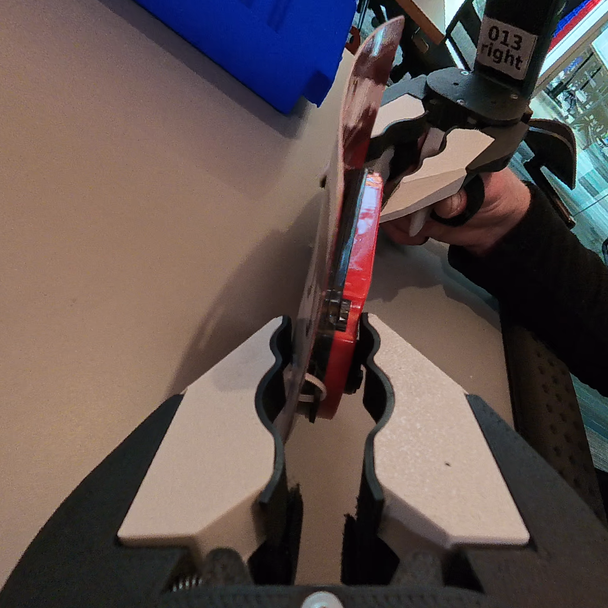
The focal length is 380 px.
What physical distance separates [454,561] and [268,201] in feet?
0.908

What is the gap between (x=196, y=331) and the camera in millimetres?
212

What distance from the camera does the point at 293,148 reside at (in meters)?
0.355

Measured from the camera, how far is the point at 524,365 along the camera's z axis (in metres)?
0.361

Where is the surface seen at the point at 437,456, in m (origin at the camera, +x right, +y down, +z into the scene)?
(0.028, 0.031, 0.071)

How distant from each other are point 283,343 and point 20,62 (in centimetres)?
24.4

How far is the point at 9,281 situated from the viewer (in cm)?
17.9

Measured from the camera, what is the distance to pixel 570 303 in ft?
1.227

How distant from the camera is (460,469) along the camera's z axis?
0.068 meters

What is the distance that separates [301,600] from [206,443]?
0.039 m

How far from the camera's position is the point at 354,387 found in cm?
13.7

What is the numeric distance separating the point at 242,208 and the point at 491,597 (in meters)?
0.267

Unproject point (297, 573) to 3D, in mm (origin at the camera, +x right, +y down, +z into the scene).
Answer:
(-2, 135, 170)

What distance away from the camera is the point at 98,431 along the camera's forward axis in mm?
163

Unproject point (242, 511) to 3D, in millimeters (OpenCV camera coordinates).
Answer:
(-11, 37, 63)

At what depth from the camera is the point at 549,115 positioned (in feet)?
13.474
